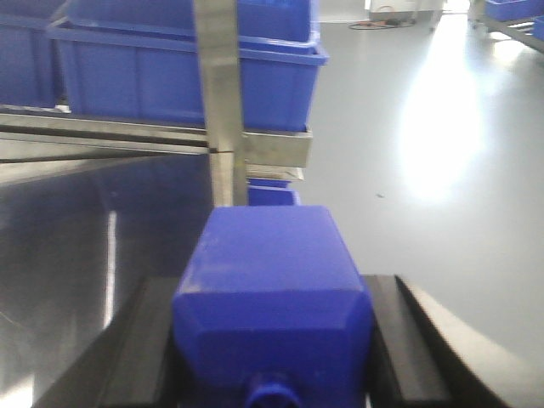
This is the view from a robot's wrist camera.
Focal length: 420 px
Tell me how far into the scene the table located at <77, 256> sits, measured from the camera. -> 516 mm
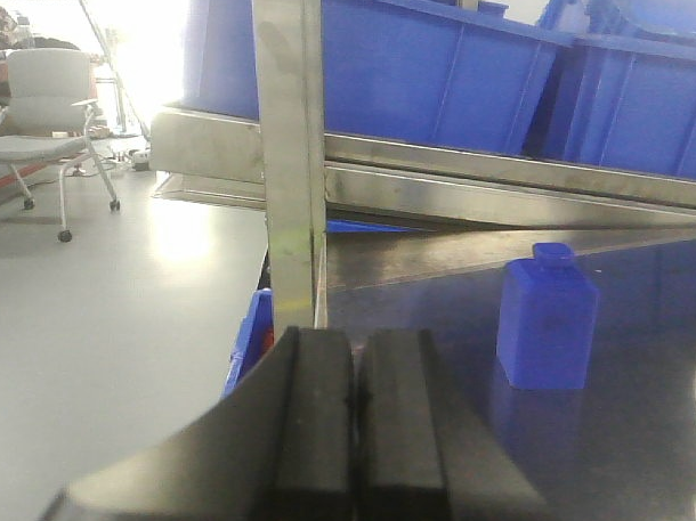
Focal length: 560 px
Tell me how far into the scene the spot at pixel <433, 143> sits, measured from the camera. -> 699 mm
